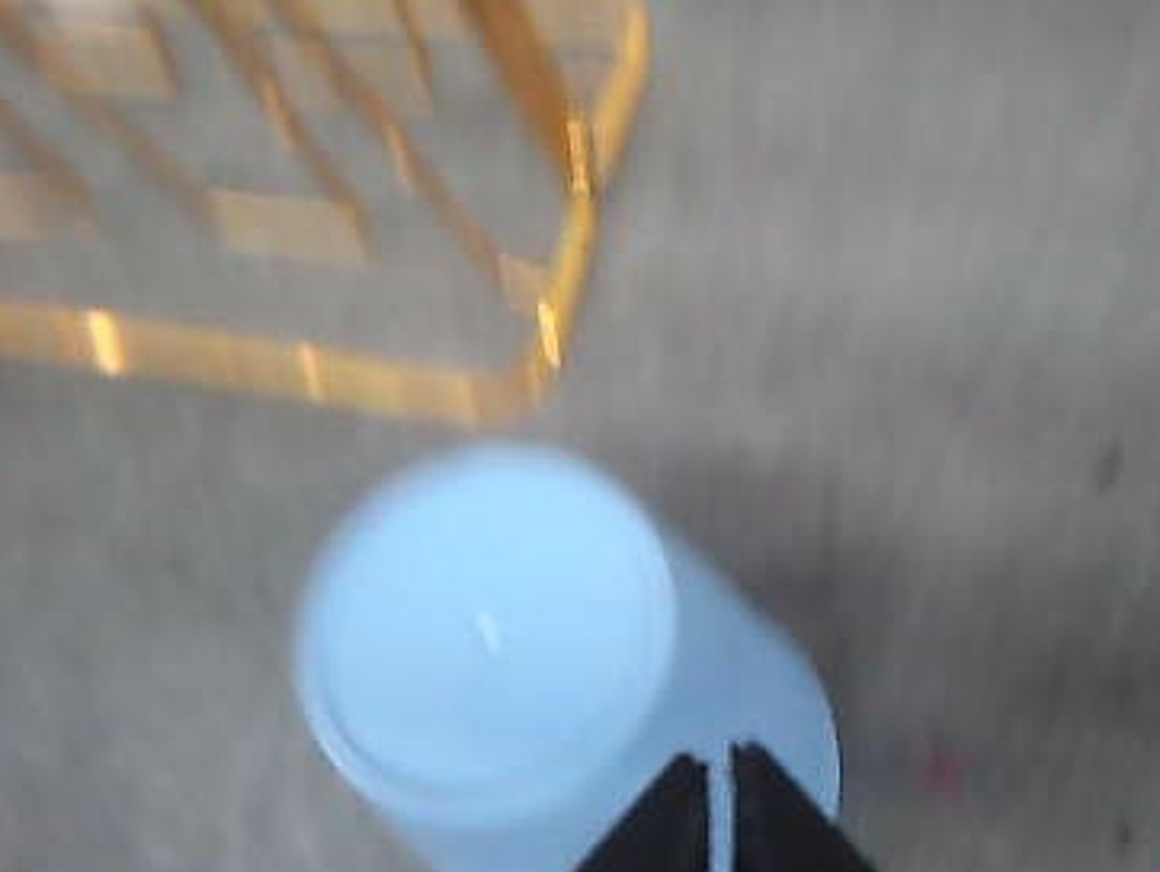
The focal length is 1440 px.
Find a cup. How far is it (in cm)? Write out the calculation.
Location: (514, 642)
Endpoints: (427, 858), (704, 559)
Apparent span = √((704 - 427)² + (858 - 559)²) = 408 px
Real span ≈ 6.2 cm
Depth = focal length · real span / apparent span = 1440 · 6.2 / 408 = 21.9 cm
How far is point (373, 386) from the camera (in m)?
0.360
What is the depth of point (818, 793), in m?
0.287
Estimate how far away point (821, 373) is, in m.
0.342
